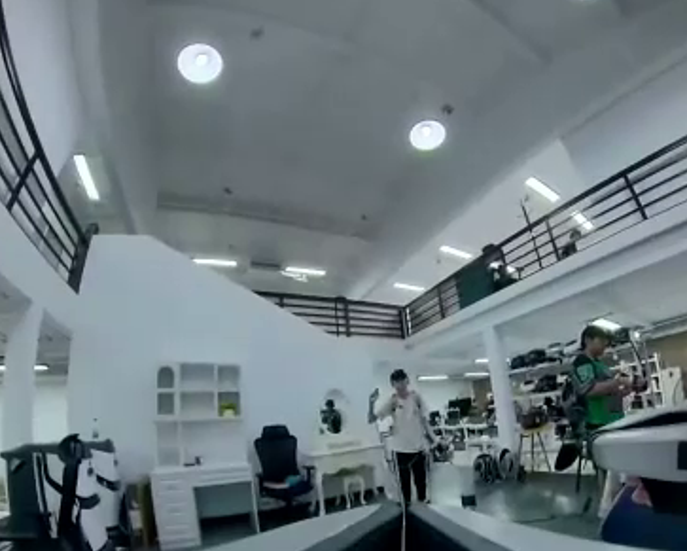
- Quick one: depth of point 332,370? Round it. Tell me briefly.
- The camera sees point 332,370 at a depth of 3.8 meters.
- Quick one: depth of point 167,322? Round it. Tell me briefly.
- The camera sees point 167,322 at a depth of 3.2 meters.
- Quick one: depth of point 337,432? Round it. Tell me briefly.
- The camera sees point 337,432 at a depth of 3.3 meters.
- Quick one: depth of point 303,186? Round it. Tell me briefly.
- The camera sees point 303,186 at a depth of 6.2 meters.
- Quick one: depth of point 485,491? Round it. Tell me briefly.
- The camera sees point 485,491 at a depth of 2.4 meters.
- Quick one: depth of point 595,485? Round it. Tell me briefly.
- The camera sees point 595,485 at a depth of 1.6 meters.
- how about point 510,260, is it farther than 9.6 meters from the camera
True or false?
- False
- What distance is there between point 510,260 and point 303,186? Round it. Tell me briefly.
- The Euclidean distance from point 510,260 to point 303,186 measures 4.3 meters.
